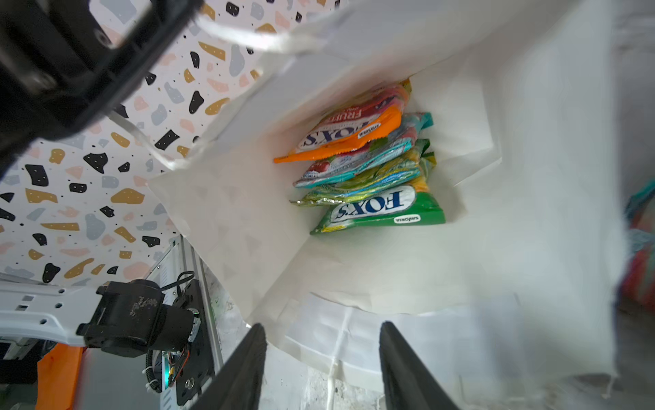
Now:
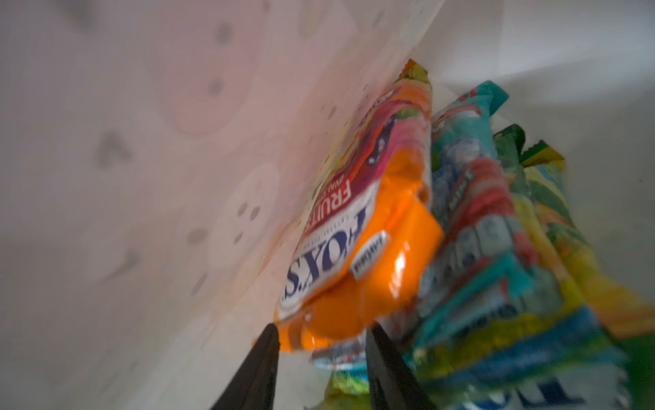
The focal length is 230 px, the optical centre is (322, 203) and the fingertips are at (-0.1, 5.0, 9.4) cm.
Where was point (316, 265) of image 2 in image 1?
[330, 136]
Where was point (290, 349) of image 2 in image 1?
[302, 160]
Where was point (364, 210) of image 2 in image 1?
[367, 122]
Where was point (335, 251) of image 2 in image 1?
[345, 132]
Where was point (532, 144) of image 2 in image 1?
[429, 151]
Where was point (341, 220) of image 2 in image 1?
[351, 123]
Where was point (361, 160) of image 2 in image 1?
[371, 105]
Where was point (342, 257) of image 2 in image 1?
[350, 134]
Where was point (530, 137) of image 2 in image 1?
[431, 151]
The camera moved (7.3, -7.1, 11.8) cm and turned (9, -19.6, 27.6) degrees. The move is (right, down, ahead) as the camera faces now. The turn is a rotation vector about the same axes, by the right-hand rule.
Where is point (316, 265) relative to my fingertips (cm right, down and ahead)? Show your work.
In image 1: (330, 136)
Lens distortion: small, but non-square pixels can throw off triangulation
Depth by eye ≈ 10.6 cm
Right of the camera ≈ -0.3 cm
Down from the camera ≈ 2.7 cm
From the fingertips = (right, down, depth) - fingertips = (-0.3, 2.7, 10.6) - (-0.1, 5.0, 9.4) = (-0.2, -2.3, 1.2) cm
Between the fingers? no
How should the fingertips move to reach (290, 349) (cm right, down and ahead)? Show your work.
In image 1: (302, 160)
Lens distortion: small, but non-square pixels can throw off triangulation
Depth by eye ≈ 10.7 cm
Right of the camera ≈ -1.5 cm
Down from the camera ≈ 6.4 cm
From the fingertips = (right, down, depth) - fingertips = (-1.5, 6.4, 10.7) - (-0.1, 5.0, 9.4) = (-1.4, 1.4, 1.3) cm
Between the fingers? maybe
